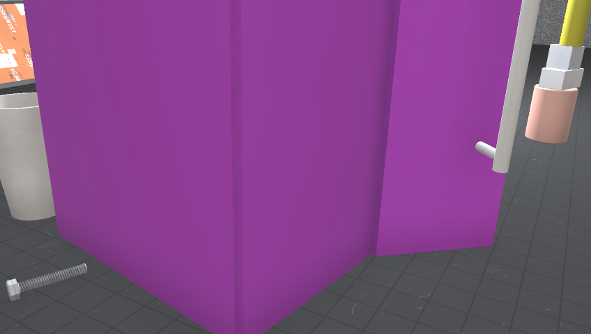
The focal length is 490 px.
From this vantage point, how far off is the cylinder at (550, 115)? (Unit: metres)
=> 0.737 m
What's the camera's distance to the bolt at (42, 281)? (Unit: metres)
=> 0.351 m
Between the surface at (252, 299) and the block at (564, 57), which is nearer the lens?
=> the surface at (252, 299)
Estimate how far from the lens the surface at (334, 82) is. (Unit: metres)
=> 0.311 m
